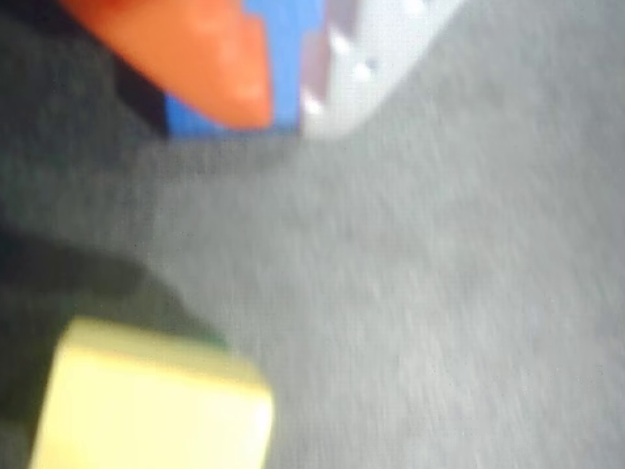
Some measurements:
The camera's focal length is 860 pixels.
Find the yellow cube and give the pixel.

(x=144, y=461)

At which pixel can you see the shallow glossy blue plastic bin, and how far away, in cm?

can't see any shallow glossy blue plastic bin

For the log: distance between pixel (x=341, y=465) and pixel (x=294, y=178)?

4.0 cm

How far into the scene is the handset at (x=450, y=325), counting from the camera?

can't see any handset

